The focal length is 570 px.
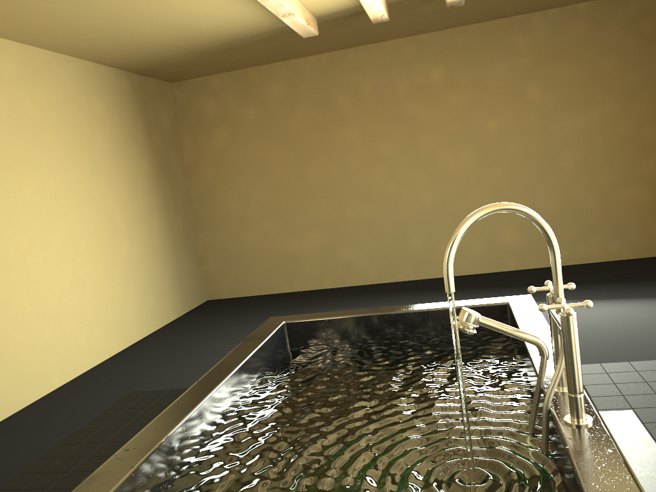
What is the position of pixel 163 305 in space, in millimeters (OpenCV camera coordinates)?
(-1739, 719, 6013)

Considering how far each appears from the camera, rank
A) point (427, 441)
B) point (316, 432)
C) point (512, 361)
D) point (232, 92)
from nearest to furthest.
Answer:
point (427, 441) < point (316, 432) < point (512, 361) < point (232, 92)

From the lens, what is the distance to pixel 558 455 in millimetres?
1167

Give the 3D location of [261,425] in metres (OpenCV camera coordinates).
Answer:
(-0.19, 0.54, 1.62)

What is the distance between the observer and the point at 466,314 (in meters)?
1.27

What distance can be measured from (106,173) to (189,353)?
1876 millimetres

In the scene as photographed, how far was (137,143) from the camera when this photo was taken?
5879 millimetres

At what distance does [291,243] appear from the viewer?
6713 mm

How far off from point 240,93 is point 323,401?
5.43m

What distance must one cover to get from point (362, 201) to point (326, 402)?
485 centimetres

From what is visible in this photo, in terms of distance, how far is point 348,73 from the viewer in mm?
6304

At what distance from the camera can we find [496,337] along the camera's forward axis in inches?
82.5

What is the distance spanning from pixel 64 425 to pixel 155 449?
2.69 metres

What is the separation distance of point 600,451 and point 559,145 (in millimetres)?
5454

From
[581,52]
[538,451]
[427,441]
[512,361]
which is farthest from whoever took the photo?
[581,52]

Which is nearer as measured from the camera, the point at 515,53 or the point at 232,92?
the point at 515,53

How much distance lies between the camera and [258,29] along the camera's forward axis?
16.4ft

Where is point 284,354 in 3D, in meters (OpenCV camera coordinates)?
(-0.17, 0.47, 2.27)

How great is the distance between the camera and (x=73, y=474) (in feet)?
9.48

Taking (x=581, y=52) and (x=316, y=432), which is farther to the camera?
(x=581, y=52)

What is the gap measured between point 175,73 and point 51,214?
2.44m

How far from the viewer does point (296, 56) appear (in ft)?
20.6

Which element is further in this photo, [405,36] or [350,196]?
[350,196]
